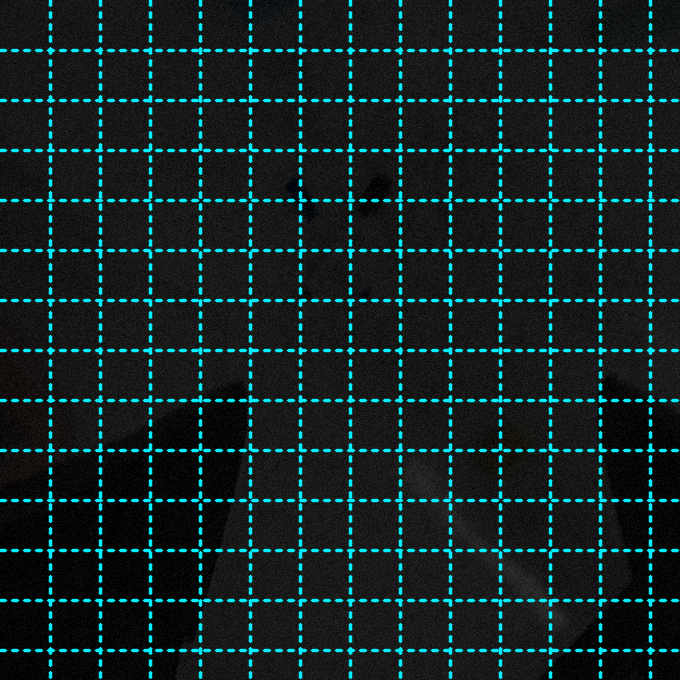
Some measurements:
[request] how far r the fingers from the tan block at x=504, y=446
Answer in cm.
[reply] The tan block at x=504, y=446 is 27.8 cm away.
